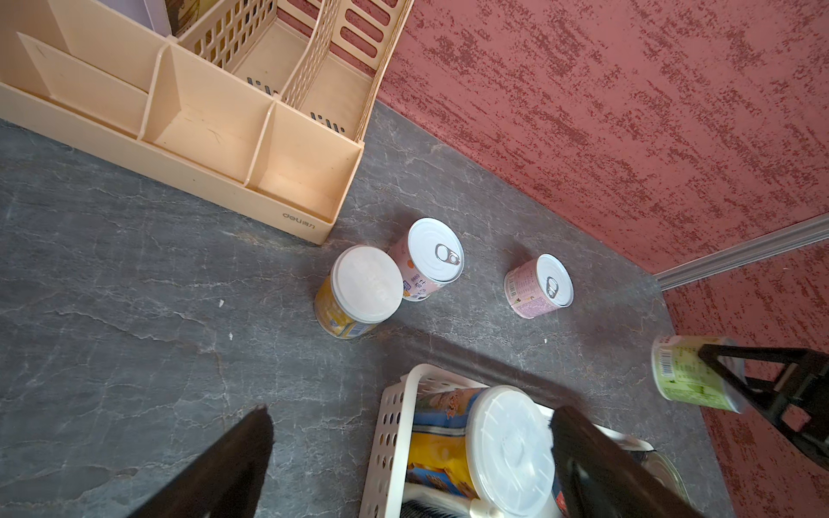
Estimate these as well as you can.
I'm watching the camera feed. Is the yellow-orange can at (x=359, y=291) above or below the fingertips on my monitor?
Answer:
The yellow-orange can at (x=359, y=291) appears above the fingertips in the image.
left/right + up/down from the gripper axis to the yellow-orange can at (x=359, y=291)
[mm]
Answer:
Go 44 mm left and 46 mm down.
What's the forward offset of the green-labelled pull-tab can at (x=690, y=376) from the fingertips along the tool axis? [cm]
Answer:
16.7 cm in the pointing direction.
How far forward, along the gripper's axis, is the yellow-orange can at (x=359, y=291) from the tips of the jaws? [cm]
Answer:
14.3 cm.
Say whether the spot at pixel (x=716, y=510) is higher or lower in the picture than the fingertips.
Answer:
In the picture, the spot at pixel (x=716, y=510) appears lower than the fingertips.
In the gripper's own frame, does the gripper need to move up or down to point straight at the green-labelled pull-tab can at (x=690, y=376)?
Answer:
Shift down.
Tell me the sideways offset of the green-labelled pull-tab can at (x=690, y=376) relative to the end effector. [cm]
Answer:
Just about 30.8 cm right.
